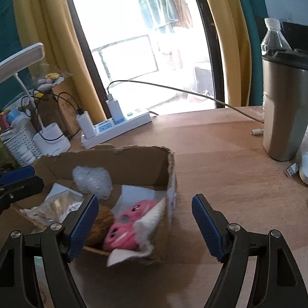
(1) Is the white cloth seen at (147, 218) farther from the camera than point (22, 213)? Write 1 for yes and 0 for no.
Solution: 0
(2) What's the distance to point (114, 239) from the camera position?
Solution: 0.124 meters from the camera.
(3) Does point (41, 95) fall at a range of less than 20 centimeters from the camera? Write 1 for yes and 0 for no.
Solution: 0
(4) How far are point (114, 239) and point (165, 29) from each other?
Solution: approx 1.717 meters
